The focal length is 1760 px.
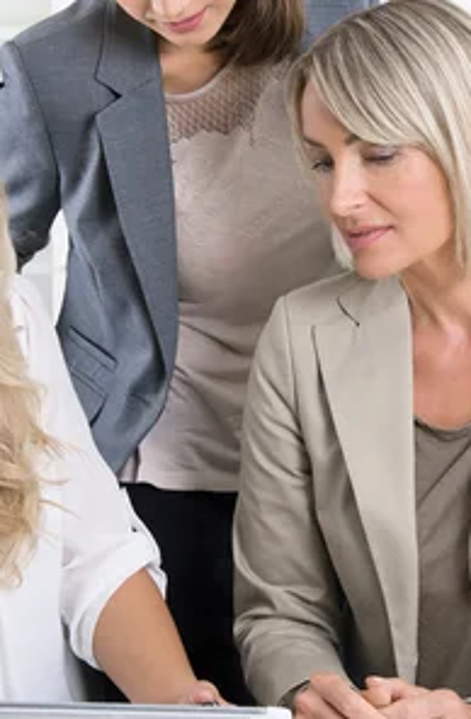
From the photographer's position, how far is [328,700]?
4.99 feet

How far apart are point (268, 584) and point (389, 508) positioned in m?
0.16

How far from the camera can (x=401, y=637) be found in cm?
177

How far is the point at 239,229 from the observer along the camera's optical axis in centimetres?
203

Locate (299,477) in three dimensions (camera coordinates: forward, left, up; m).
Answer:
(1.83, -0.07, -0.12)

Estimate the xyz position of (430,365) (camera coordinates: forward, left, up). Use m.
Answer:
(1.83, -0.20, -0.01)

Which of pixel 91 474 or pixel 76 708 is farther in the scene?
pixel 91 474

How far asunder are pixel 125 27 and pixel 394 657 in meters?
0.77

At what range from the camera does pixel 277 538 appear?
182 cm

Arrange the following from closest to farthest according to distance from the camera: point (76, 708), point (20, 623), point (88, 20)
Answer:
point (76, 708) → point (20, 623) → point (88, 20)

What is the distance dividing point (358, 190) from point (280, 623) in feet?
1.44

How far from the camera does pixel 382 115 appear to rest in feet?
5.56

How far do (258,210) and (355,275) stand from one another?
0.63 ft

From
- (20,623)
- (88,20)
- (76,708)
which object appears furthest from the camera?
(88,20)

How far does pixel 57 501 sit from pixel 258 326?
0.42 m

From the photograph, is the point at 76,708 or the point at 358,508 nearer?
the point at 76,708

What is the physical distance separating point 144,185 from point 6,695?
62 centimetres

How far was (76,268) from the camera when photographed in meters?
2.17

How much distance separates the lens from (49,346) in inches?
71.8

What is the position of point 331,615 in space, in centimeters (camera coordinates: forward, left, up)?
(184, -10, -27)

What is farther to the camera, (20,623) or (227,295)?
(227,295)

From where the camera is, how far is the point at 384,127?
5.55 feet

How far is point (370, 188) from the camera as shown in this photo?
173 cm
